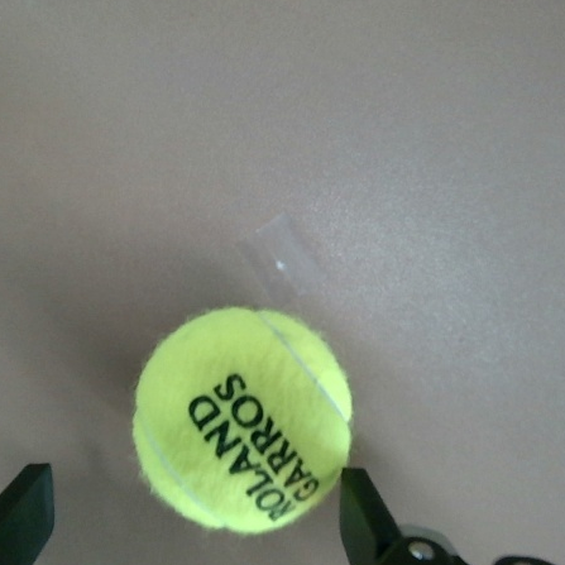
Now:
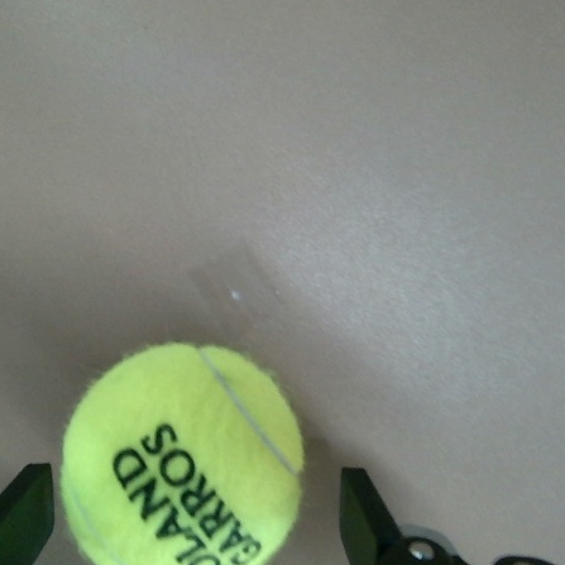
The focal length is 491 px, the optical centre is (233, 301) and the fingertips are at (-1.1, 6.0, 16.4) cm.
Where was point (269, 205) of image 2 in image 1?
[311, 181]
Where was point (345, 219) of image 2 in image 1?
[383, 193]
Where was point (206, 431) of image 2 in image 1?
[271, 380]
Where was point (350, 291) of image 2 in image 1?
[388, 260]
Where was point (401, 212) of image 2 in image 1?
[436, 186]
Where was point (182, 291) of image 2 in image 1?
[231, 262]
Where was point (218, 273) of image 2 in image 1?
[263, 245]
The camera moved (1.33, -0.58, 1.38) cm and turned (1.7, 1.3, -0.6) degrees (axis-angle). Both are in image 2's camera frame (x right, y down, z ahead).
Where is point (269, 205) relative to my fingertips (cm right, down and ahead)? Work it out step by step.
Match in image 1: (311, 181)
Lens distortion: small
Without the rotation = (311, 181) rotated by (-1.7, -1.3, 0.6) degrees = (300, 197)
Disparity in x = 300 - 269 = 31 px
Pixels from centre = 300 - 233 = 67 px
Depth = (focal length * move right - pixels from centre * move ahead) / disparity = (491 * 1.33 - 67 * 1.38) / 31 = (653.03 - 92.46) / 31 = 560.57 / 31 = 18.1 cm
Right of the camera = (x - centre x) * depth / focal length = (269 - 233) * 18.1 / 491 = 1.3 cm
Down from the camera = (y - centre y) * depth / focal length = (205 - 301) * 18.1 / 491 = -3.5 cm
From the fingertips = (right, down, depth) - fingertips = (1.3, -3.5, 18.1) - (-1.1, 6.0, 16.4) = (2.4, -9.5, 1.7) cm
Between the fingers? no
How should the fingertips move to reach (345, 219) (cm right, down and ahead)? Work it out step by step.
Match in image 1: (383, 193)
Lens distortion: small
Without the rotation = (383, 193) rotated by (-1.7, -1.3, 0.6) degrees = (371, 210)
Disparity in x = 371 - 345 = 26 px
Pixels from centre = 371 - 233 = 138 px
Depth = (focal length * move right - pixels from centre * move ahead) / disparity = (491 * 1.33 - 138 * 1.38) / 26 = (653.03 - 190.44) / 26 = 462.59 / 26 = 17.8 cm
Right of the camera = (x - centre x) * depth / focal length = (345 - 233) * 17.8 / 491 = 4.1 cm
Down from the camera = (y - centre y) * depth / focal length = (219 - 301) * 17.8 / 491 = -3.0 cm
From the fingertips = (right, down, depth) - fingertips = (4.1, -3.0, 17.8) - (-1.1, 6.0, 16.4) = (5.2, -9.0, 1.4) cm
Between the fingers? no
